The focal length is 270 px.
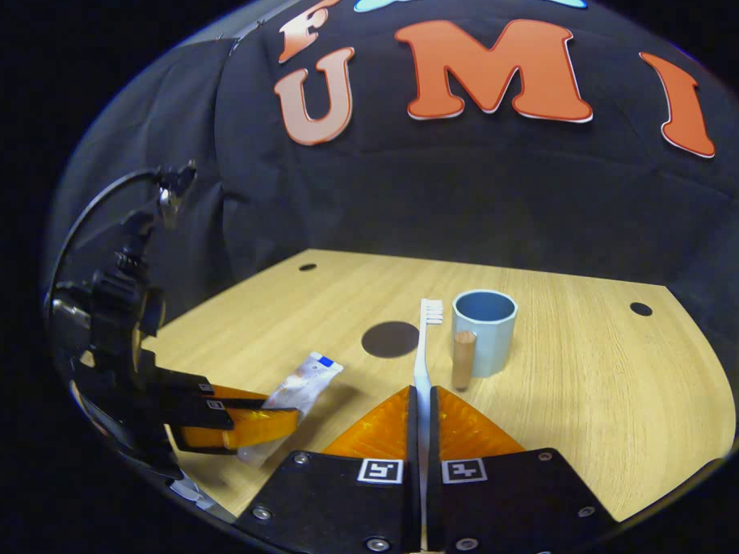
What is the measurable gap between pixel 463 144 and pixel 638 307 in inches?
20.85

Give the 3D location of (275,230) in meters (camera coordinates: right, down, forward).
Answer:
(-0.336, -0.181, 0.860)

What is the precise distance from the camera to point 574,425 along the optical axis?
166 mm

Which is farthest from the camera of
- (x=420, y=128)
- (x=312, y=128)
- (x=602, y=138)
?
(x=312, y=128)

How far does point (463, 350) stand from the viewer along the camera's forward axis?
0.225 m

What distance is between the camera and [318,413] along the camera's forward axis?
0.273 m

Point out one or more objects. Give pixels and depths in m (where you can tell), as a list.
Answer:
- cup [484,329]: 0.238 m
- coaster [390,340]: 0.390 m
- toothbrush [422,376]
- table [611,402]: 0.166 m

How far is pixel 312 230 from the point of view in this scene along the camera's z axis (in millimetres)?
848

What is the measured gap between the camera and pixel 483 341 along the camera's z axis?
246mm

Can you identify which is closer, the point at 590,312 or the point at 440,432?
the point at 440,432

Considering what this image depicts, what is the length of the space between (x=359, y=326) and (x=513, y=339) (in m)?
0.254

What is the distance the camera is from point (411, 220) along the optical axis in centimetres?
63.6

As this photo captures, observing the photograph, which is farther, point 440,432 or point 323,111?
point 323,111

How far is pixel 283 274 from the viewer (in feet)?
2.436

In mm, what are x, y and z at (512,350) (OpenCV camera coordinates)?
(197, 119, 313)

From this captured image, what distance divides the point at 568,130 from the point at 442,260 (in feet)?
1.567

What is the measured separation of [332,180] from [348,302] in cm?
39.9

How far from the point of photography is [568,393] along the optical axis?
20.9 cm
